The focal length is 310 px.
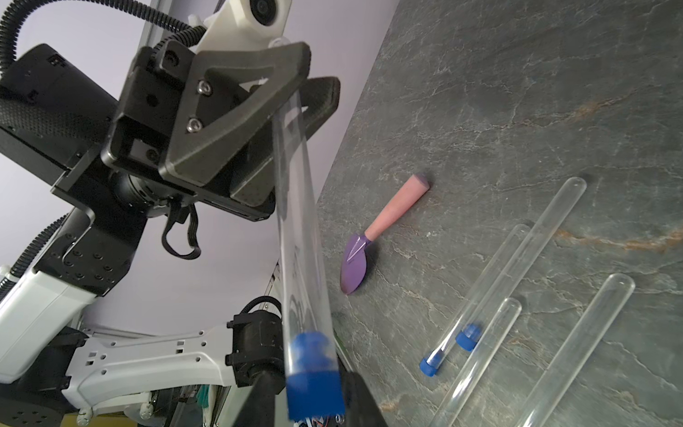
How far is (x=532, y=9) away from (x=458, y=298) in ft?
0.949

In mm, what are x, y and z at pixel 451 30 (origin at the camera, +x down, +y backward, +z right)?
(-234, -450, 148)

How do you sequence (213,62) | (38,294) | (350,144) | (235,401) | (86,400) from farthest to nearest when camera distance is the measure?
(235,401)
(350,144)
(86,400)
(38,294)
(213,62)

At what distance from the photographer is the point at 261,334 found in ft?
1.303

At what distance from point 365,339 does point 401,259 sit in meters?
0.111

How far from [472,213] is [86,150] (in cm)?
33.8

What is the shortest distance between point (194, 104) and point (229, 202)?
51 millimetres

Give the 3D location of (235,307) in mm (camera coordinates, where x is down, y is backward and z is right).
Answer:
(219, -741, -266)

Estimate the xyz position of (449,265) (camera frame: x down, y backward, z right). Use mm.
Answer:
(51, -341, 112)

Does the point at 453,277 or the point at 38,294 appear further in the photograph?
the point at 453,277

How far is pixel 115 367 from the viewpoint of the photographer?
1.099 ft

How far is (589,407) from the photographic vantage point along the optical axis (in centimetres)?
22.3

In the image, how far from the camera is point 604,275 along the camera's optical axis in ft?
0.780

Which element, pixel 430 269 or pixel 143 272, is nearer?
pixel 430 269

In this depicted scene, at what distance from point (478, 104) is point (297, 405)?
0.372 meters

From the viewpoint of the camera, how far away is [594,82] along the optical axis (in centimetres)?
28.0

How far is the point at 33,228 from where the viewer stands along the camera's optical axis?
505 mm

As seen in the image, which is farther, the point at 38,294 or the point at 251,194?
the point at 38,294

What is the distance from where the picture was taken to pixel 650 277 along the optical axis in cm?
21.9

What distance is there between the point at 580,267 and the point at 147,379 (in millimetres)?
444

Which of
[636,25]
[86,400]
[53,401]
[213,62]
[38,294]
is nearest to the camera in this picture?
[213,62]

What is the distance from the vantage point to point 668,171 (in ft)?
0.746

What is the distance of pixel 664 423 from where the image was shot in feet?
0.641
